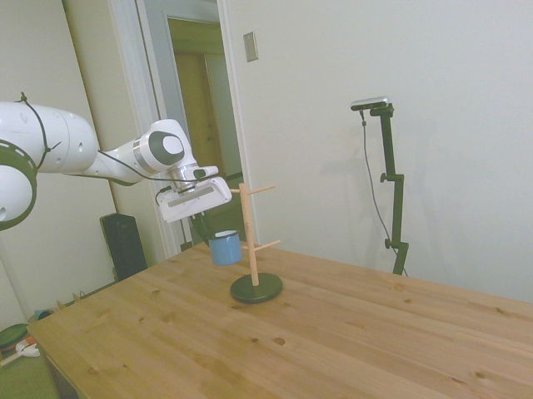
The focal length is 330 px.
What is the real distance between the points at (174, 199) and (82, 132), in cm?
35.1
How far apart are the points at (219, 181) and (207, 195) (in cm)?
5.2
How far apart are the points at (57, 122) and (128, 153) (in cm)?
24.1
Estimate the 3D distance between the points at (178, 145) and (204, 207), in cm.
17.2
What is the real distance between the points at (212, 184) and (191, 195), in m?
0.07
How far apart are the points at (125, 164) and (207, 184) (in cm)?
20.0
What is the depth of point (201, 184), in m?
0.84
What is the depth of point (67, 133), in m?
0.53
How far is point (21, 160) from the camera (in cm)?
42.9
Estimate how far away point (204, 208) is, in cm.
86.1
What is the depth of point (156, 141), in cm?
74.1
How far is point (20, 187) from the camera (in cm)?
41.2
